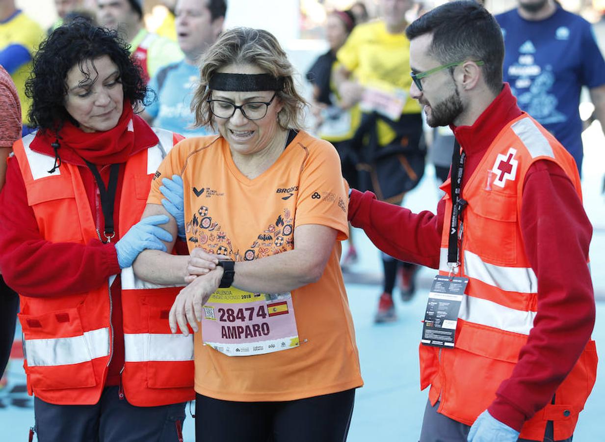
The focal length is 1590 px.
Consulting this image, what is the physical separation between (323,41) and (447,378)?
2740 centimetres

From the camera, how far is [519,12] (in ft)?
30.8

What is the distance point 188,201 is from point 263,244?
1.18ft

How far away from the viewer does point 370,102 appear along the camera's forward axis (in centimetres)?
1154

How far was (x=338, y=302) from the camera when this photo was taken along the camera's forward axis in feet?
14.8

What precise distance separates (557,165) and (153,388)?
1.58 metres

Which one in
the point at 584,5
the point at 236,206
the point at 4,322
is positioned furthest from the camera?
the point at 584,5

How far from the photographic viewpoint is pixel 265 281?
415cm

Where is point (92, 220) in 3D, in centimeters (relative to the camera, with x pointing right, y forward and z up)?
(-63, 477, 0)

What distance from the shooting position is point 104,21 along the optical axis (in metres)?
10.6

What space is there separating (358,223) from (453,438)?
44.2 inches

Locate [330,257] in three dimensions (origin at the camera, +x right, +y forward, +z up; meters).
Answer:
(0.08, 4.55, -0.10)

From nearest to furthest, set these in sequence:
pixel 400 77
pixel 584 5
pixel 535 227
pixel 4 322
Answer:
pixel 535 227 → pixel 4 322 → pixel 400 77 → pixel 584 5

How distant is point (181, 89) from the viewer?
9101 millimetres

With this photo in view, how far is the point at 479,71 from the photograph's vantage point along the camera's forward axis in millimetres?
4129

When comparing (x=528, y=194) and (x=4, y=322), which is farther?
(x=4, y=322)

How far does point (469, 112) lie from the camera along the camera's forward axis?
4.20m

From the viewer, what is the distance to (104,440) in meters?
4.84

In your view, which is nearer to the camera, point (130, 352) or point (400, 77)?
point (130, 352)

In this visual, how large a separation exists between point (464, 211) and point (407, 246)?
0.73 m

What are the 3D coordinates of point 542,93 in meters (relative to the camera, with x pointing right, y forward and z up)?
(1.39, 9.19, 0.73)

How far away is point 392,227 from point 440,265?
1.93 ft

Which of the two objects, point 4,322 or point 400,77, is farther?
point 400,77
